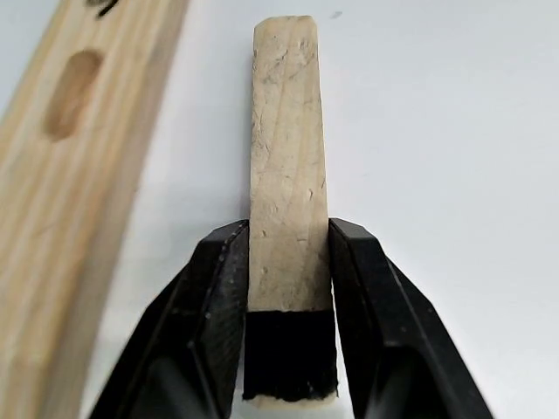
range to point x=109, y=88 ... 11 cm
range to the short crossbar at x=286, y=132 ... 10 cm
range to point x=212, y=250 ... 7 cm
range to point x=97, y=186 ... 10 cm
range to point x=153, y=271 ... 10 cm
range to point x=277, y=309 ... 8 cm
